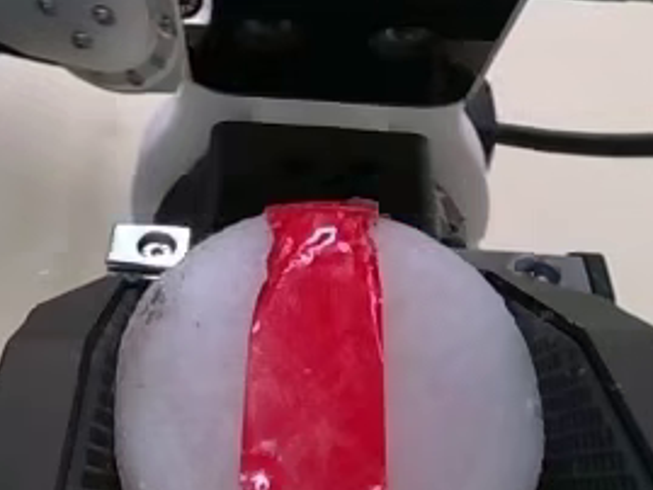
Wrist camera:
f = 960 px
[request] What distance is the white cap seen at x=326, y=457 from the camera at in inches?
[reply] about 3.0 inches
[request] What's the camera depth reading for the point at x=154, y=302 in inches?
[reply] about 3.4 inches
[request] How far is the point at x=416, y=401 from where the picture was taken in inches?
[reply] about 3.1 inches
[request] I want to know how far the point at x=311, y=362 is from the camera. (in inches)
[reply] about 3.1 inches
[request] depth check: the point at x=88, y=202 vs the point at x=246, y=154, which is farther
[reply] the point at x=88, y=202
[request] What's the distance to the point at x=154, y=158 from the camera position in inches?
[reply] about 6.4 inches
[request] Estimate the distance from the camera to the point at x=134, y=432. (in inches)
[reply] about 3.0 inches
